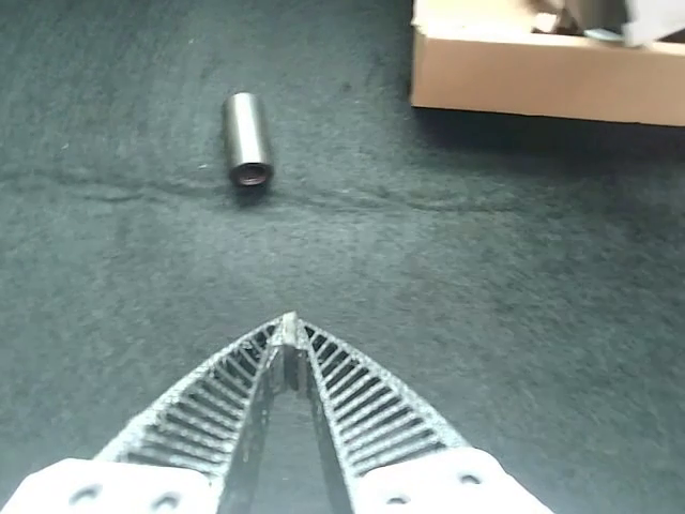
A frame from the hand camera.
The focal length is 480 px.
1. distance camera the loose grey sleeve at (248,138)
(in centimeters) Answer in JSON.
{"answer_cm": 18.1}
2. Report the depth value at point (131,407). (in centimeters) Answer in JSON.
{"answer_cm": 15.6}
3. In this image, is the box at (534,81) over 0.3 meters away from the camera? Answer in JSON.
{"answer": false}
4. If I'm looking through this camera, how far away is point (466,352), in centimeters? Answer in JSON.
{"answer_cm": 16.5}
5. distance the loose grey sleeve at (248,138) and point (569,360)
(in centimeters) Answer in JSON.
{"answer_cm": 13.8}
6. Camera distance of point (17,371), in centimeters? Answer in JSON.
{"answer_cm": 16.1}
